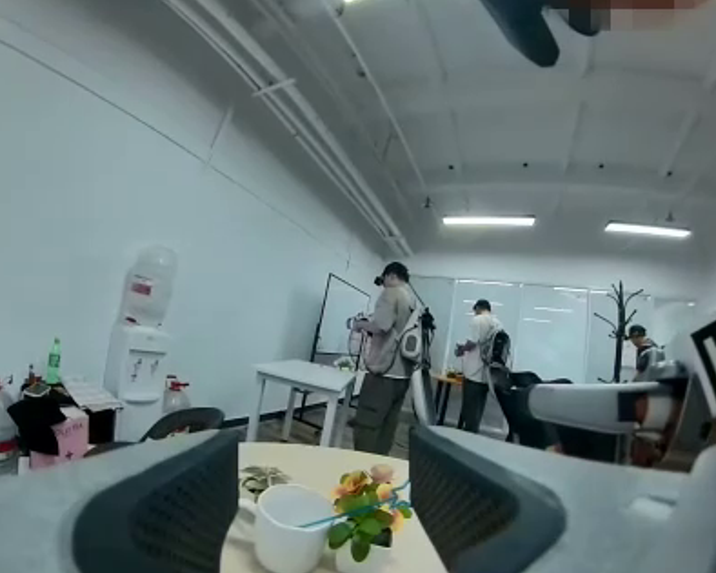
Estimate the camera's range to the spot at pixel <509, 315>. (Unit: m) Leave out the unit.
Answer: 4.204
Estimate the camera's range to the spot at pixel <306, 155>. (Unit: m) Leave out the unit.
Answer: 2.943
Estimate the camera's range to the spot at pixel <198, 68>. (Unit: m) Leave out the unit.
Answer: 1.617
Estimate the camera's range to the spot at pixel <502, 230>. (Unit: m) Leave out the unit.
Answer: 4.588
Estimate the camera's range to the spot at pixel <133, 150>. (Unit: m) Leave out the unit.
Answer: 1.321
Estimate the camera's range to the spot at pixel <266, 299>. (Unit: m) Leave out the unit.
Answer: 2.561
